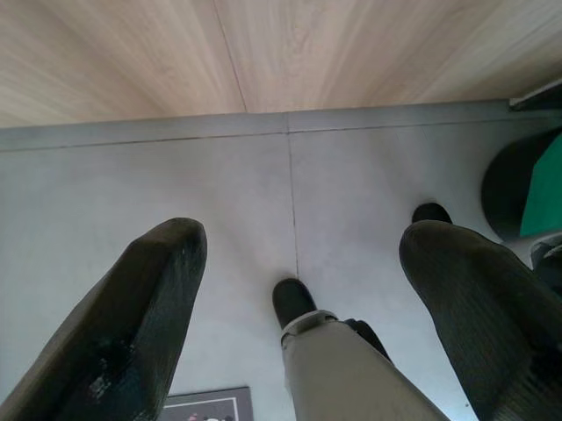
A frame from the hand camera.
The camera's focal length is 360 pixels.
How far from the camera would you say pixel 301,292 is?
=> 601 mm.
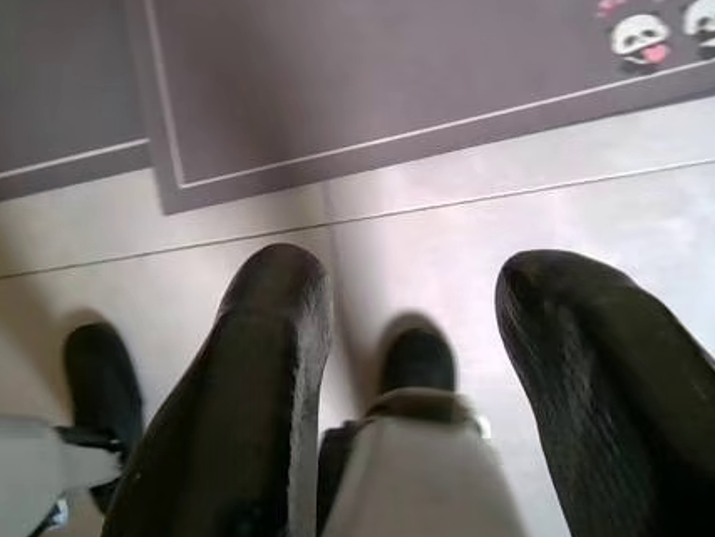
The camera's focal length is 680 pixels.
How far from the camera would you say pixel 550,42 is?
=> 592 mm.
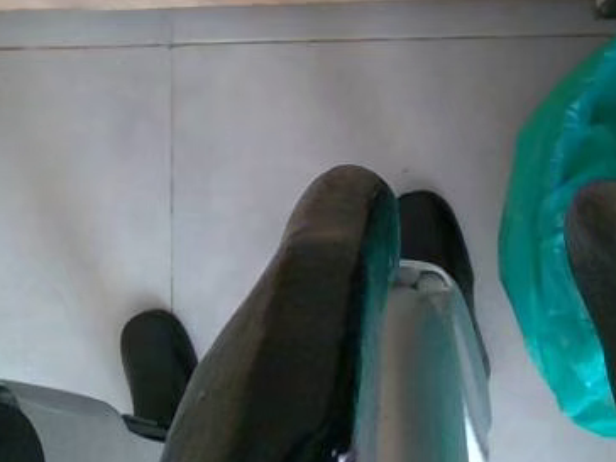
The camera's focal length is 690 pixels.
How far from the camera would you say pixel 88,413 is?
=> 449 mm.
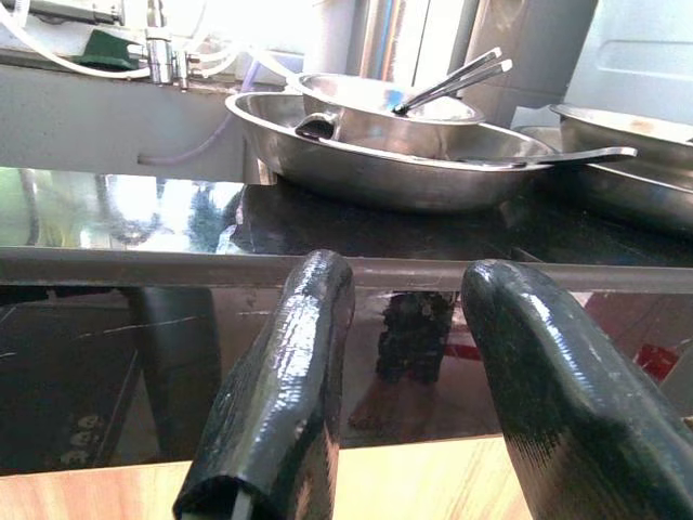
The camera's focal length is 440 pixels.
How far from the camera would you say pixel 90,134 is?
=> 543 mm.
